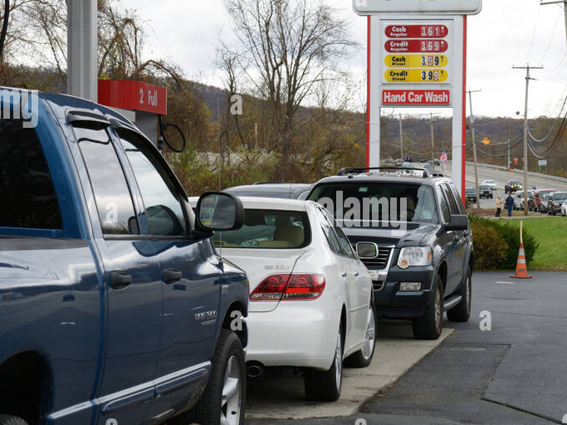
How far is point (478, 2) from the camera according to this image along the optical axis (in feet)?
90.0

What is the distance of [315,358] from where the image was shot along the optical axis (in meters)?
8.95

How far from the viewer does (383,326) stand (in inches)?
628

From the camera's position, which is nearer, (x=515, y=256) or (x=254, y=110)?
(x=515, y=256)

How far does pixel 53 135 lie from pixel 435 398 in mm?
5847

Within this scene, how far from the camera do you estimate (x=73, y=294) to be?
174 inches

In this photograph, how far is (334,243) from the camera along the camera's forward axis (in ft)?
33.3

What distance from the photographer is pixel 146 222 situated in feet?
18.6

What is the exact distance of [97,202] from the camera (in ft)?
16.6

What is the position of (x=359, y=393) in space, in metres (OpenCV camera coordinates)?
(0.68, 1.61, 10.13)

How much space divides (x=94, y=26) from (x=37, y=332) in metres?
13.7

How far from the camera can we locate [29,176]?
15.9 ft

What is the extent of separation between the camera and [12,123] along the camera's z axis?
4878 millimetres

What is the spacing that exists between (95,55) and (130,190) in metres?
12.0

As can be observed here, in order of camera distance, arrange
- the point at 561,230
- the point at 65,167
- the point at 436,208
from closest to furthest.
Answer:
the point at 65,167
the point at 436,208
the point at 561,230

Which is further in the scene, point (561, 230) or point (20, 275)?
point (561, 230)

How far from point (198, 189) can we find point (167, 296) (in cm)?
2870

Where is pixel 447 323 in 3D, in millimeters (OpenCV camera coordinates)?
(2393, 1622, 16610)

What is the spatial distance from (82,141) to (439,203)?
10.0 m

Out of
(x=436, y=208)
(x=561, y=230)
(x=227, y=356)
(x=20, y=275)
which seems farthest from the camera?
(x=561, y=230)

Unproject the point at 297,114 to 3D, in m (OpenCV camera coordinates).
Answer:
(0.69, -4.73, 55.40)

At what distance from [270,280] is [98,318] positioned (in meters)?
4.45

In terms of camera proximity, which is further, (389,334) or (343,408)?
(389,334)
